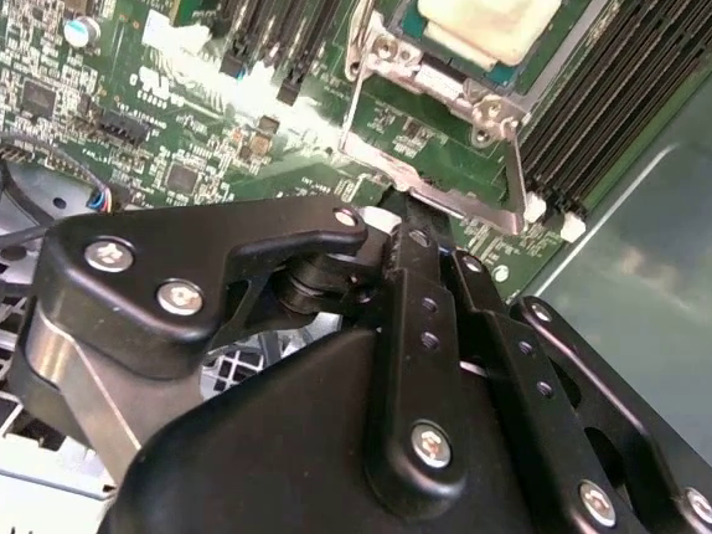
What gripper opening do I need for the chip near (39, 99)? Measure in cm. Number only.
1.2
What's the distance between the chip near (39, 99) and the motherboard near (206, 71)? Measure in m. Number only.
0.066
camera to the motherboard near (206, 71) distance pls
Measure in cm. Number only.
18.1
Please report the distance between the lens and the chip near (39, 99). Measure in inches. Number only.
7.3
